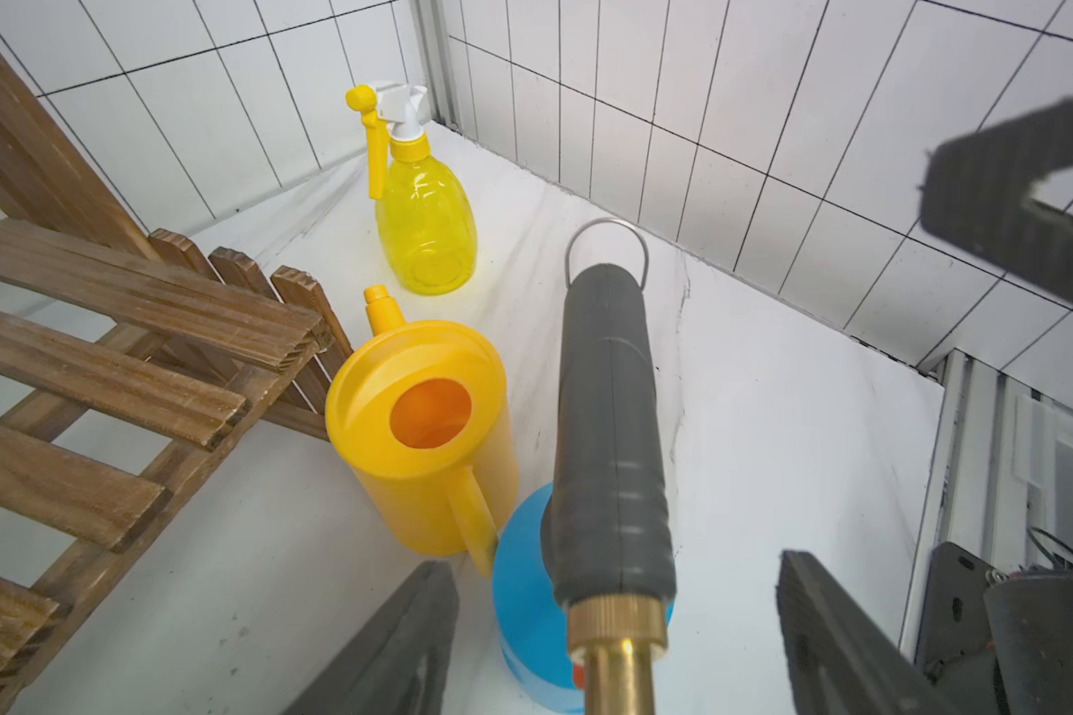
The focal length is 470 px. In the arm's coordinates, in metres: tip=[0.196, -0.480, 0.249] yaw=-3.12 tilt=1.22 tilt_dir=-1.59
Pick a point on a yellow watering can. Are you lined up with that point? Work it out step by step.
Yellow watering can: pixel (418, 406)
Spot straight below the gripper: (561, 705)
Error right in the picture ≈ -0.085 m
Error up in the picture ≈ 0.109 m
Picture right, in the arm's axes = (cos(yaw), sin(yaw)) = (cos(-3.12), sin(-3.12)) = (-1.000, -0.022)
Picture up, in the arm's axes = (-sin(yaw), cos(yaw)) = (0.022, -1.000)
Move = error right × picture right + error up × picture up = -0.085 × (-1.000, -0.022) + 0.109 × (0.022, -1.000) = (0.087, -0.107) m
Target = tip + move = (0.196, -0.480) + (0.087, -0.107) = (0.283, -0.587) m
Length of the move = √(0.087² + (-0.107)²) = 0.138 m
Lined up (within 0.02 m)? 0.138 ≥ 0.02, so no
